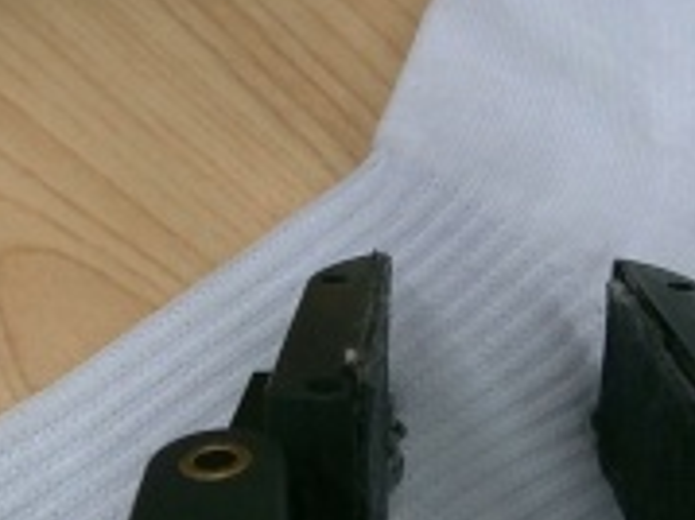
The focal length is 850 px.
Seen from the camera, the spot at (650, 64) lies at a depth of 13.7 centimeters.
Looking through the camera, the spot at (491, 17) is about 14.3 centimeters away.
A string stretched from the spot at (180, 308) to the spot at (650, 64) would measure 8.5 centimeters.
